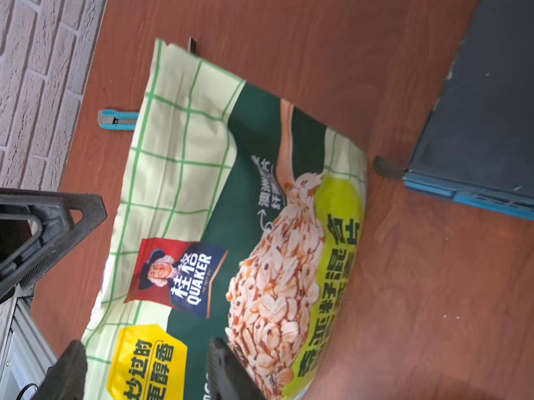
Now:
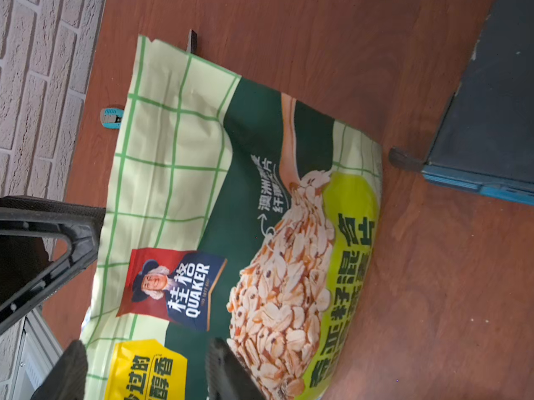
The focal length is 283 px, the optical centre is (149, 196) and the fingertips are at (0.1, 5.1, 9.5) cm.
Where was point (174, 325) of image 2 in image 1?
[176, 311]
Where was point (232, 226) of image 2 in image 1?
[233, 220]
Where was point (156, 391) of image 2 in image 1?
[157, 376]
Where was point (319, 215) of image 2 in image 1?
[311, 215]
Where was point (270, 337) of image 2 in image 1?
[266, 328]
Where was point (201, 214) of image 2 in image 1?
[206, 208]
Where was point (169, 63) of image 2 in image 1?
[182, 66]
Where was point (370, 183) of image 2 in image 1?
[356, 187]
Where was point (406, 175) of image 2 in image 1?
[388, 182]
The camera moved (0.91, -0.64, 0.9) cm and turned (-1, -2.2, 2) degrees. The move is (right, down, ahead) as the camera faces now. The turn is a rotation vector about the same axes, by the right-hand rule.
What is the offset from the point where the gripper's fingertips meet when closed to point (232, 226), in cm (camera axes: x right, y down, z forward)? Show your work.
Same point in image 1: (233, 220)
Lens distortion: small
With the camera's turn undone = (233, 220) rotated by (1, 2.2, -2) degrees = (246, 212)
Shift in x = 246 - 232 = 14 px
Pixels from centre = 246 - 149 = 97 px
Depth = (focal length * move right - pixels from centre * move ahead) / shift = (283 * 0.91 - 97 * 0.9) / 14 = (257.53 - 87.3) / 14 = 170.23 / 14 = 12.2 cm
Right of the camera = (x - centre x) * depth / focal length = (232 - 149) * 12.2 / 283 = 3.6 cm
Down from the camera = (y - centre y) * depth / focal length = (226 - 196) * 12.2 / 283 = 1.3 cm
From the fingertips = (right, down, depth) - fingertips = (3.6, 1.3, 12.2) - (0.1, 5.1, 9.5) = (3.5, -3.8, 2.7) cm
Between the fingers? no
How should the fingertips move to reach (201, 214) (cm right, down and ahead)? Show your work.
Same point in image 1: (206, 208)
Lens distortion: small
With the camera's turn undone = (206, 208) rotated by (1, 2.2, -2) degrees = (218, 201)
Shift in x = 218 - 201 = 17 px
Pixels from centre = 218 - 149 = 69 px
Depth = (focal length * move right - pixels from centre * move ahead) / shift = (283 * 0.91 - 69 * 0.9) / 17 = (257.53 - 62.1) / 17 = 195.43 / 17 = 11.5 cm
Right of the camera = (x - centre x) * depth / focal length = (201 - 149) * 11.5 / 283 = 2.1 cm
Down from the camera = (y - centre y) * depth / focal length = (214 - 196) * 11.5 / 283 = 0.7 cm
From the fingertips = (right, down, depth) - fingertips = (2.1, 0.7, 11.5) - (0.1, 5.1, 9.5) = (2.0, -4.4, 2.0) cm
Between the fingers? no
